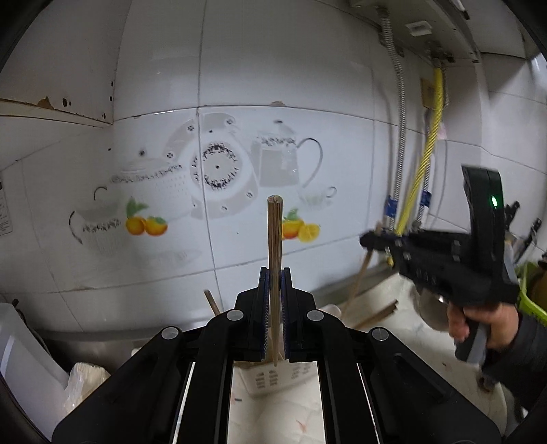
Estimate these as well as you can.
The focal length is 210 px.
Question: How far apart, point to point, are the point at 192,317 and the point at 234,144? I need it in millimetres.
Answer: About 312 millimetres.

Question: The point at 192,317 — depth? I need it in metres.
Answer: The depth is 0.343 metres.

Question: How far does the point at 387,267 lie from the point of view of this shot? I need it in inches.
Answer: About 19.8 inches from the camera.

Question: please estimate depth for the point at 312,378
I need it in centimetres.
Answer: Its depth is about 32.5 centimetres.

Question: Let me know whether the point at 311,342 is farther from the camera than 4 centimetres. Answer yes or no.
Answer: Yes.

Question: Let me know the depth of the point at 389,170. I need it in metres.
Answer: Estimated at 0.418 metres.

